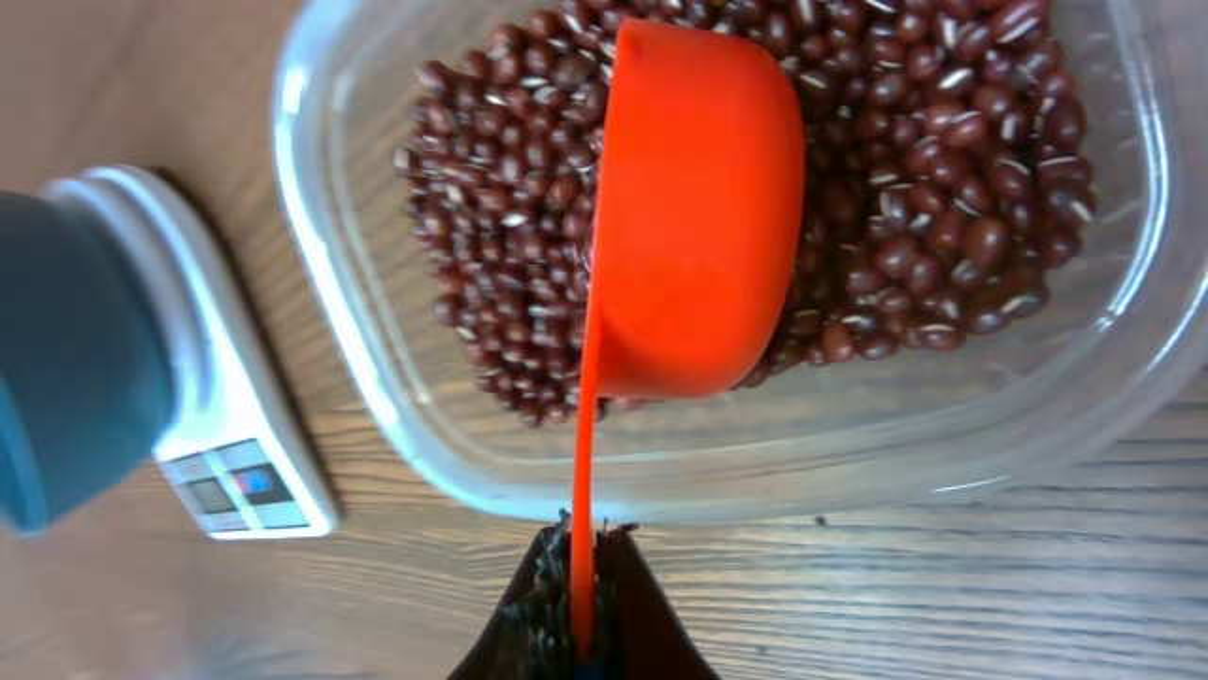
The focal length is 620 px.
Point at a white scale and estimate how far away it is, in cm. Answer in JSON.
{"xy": [233, 450], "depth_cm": 32.7}
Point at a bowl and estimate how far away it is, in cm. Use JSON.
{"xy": [920, 425], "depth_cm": 15.4}
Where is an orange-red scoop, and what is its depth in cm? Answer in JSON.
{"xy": [703, 163], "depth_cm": 9.0}
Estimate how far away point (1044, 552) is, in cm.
14.6
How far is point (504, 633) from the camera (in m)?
0.063
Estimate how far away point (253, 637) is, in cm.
45.4
